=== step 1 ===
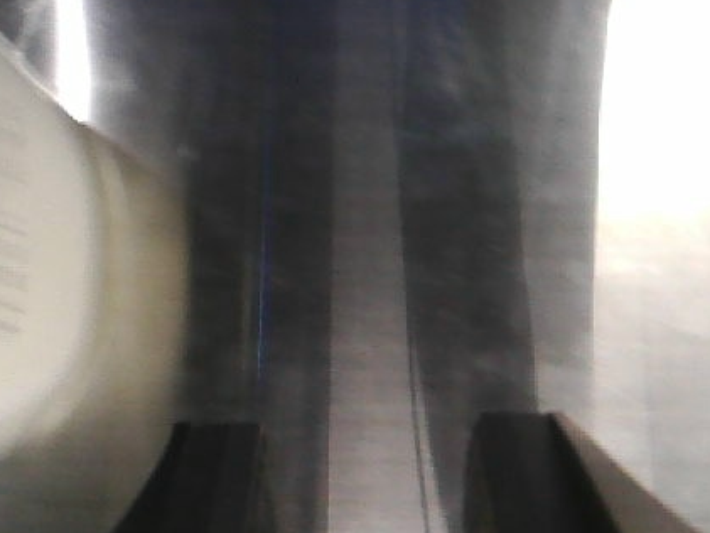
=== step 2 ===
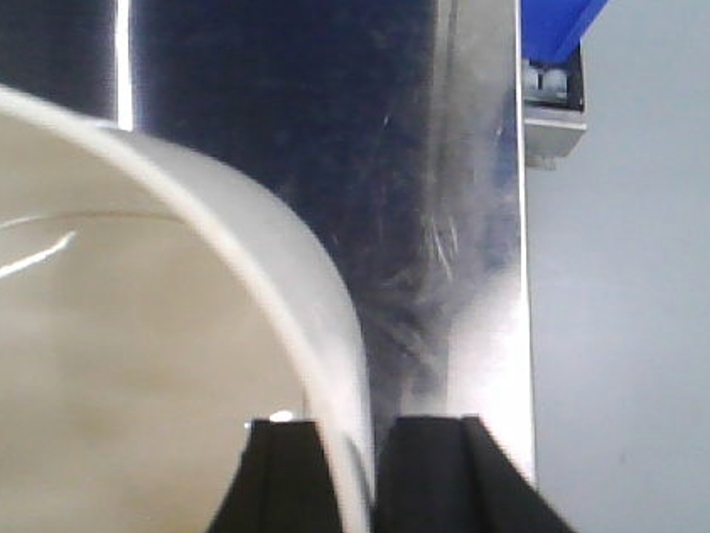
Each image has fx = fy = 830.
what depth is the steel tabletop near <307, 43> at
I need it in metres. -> 0.325
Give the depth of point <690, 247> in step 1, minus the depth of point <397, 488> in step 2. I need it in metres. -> 0.151
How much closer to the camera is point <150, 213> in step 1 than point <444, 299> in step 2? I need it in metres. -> 0.043
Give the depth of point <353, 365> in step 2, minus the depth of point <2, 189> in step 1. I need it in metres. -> -0.046
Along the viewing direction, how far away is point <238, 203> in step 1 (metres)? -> 0.244
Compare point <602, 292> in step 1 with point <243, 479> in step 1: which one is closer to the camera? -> point <243, 479> in step 1
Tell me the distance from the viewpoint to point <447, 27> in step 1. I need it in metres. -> 0.251
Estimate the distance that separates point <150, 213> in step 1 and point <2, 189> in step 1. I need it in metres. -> 0.088
